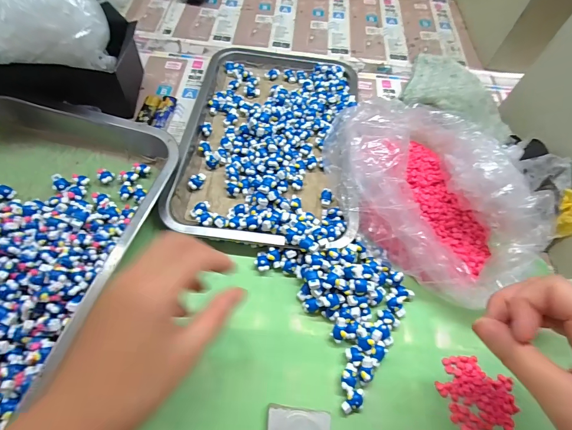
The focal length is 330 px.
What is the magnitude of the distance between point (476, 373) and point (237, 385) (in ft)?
0.691

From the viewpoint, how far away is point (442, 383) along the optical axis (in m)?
0.290

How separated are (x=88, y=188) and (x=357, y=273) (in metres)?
0.304

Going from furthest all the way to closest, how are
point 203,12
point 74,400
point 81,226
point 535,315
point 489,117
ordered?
point 203,12, point 489,117, point 81,226, point 535,315, point 74,400

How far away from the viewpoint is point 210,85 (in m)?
0.446

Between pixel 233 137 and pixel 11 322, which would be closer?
pixel 11 322

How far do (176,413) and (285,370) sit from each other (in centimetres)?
9.4

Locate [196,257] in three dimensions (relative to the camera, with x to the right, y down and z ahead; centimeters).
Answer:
(-6.1, 2.9, 22.3)

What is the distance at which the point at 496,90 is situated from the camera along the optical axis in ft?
1.670

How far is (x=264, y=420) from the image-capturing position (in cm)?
26.6

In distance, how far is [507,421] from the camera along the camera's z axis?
273mm

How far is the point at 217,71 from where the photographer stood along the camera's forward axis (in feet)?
1.511

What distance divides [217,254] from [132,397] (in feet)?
0.329

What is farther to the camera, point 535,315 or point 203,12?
point 203,12

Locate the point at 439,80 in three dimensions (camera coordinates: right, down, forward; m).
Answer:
(0.231, -0.203, 0.491)

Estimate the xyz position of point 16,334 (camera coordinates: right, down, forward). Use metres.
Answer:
(-0.223, 0.098, 0.270)

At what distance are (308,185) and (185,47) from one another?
312 millimetres

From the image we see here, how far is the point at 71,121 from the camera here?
1.259 feet

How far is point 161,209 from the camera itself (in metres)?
0.338

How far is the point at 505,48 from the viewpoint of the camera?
1.625 feet

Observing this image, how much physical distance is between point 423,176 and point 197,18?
17.92 inches

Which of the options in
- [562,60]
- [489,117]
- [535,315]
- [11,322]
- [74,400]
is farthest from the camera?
[489,117]

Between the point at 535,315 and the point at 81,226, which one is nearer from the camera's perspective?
the point at 535,315
